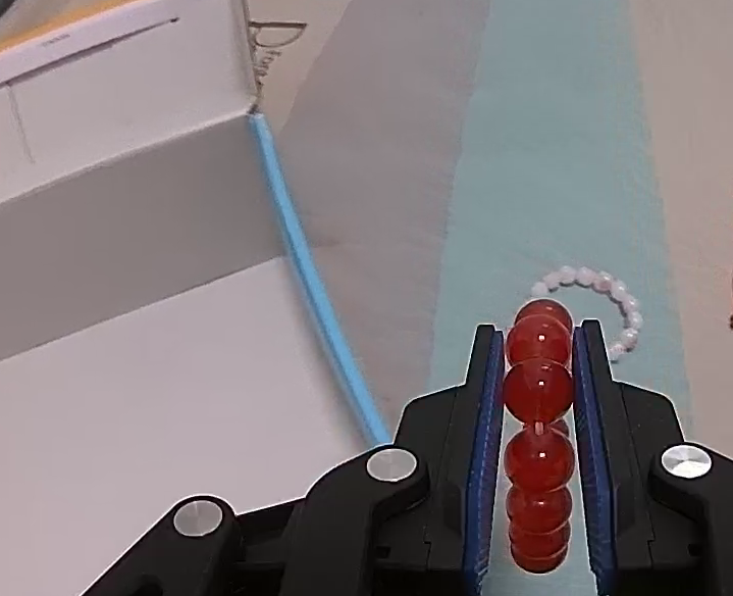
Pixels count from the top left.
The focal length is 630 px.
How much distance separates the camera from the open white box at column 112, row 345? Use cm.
40 cm
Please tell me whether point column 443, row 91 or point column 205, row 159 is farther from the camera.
Point column 443, row 91
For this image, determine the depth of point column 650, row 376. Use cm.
33 cm
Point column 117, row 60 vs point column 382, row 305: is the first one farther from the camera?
Yes
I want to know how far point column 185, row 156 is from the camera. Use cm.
33 cm
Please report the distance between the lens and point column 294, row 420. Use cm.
35 cm
